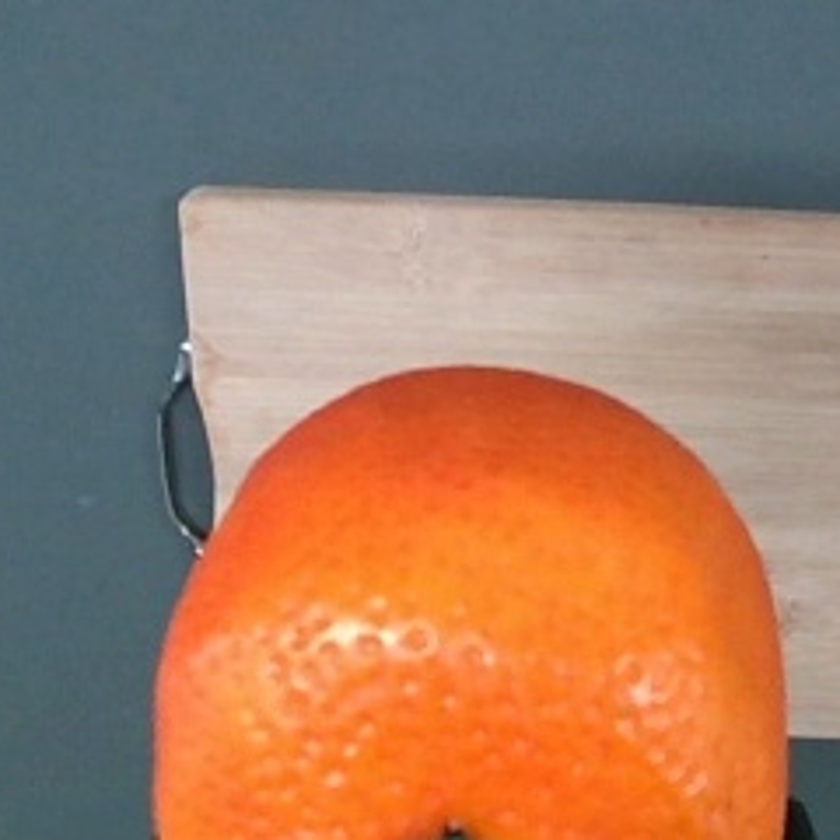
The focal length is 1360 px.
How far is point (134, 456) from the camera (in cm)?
57.7
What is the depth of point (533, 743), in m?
0.12
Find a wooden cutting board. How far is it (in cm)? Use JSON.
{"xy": [827, 351], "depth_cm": 53.5}
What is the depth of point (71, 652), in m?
0.62
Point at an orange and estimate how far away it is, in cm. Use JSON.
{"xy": [470, 691], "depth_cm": 11.9}
